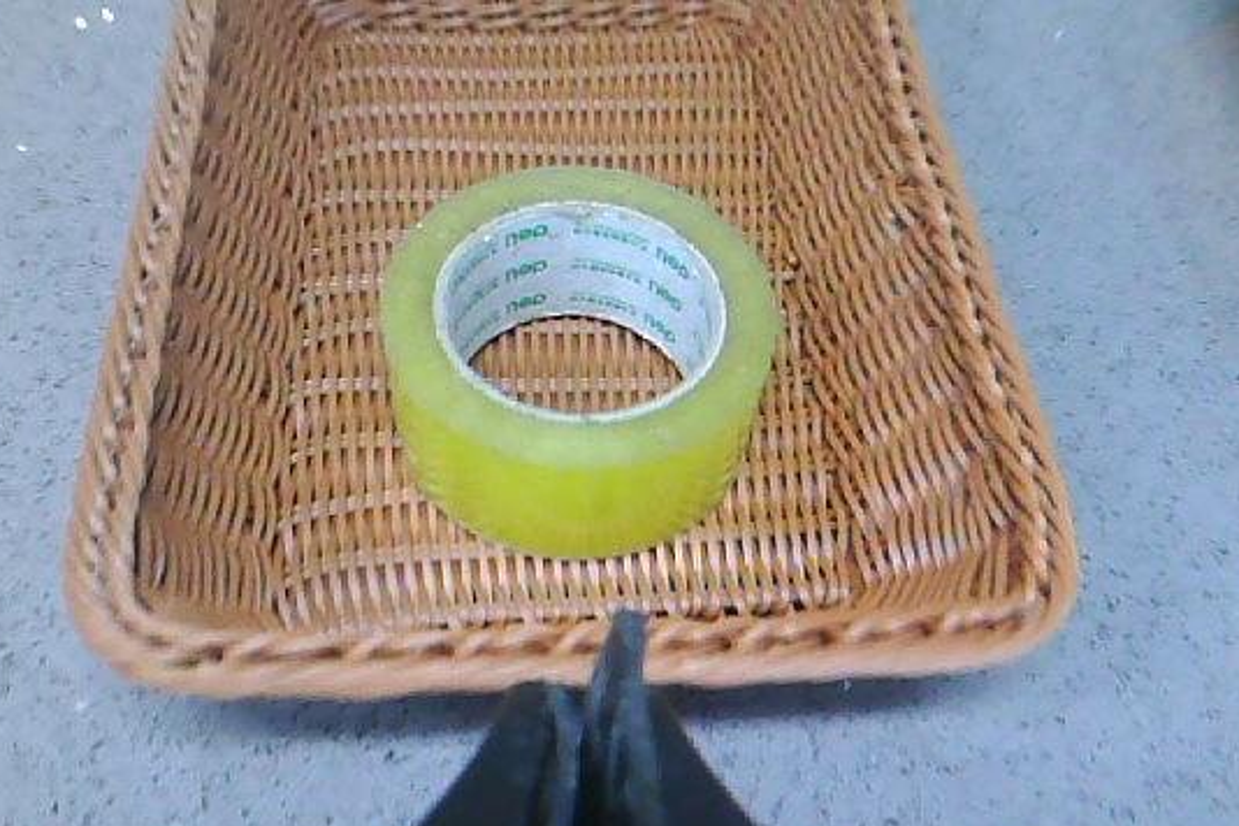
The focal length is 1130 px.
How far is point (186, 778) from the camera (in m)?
0.30
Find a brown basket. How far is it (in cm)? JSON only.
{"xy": [256, 546], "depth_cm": 31.8}
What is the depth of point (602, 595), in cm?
32.4
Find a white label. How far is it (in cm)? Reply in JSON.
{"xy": [555, 256], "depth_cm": 34.8}
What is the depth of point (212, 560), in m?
0.30
